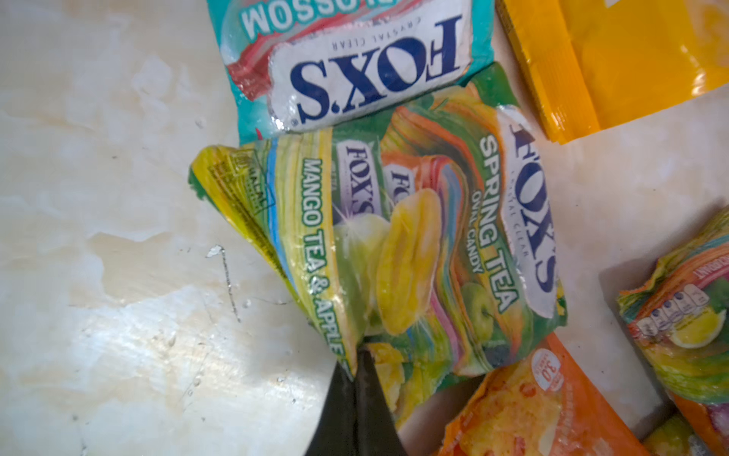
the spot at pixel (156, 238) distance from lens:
4.5in
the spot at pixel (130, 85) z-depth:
4.4in
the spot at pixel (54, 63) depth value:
4.2in
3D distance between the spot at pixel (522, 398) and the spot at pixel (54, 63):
10.0in
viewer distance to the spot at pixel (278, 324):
4.8in
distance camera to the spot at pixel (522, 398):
4.9in
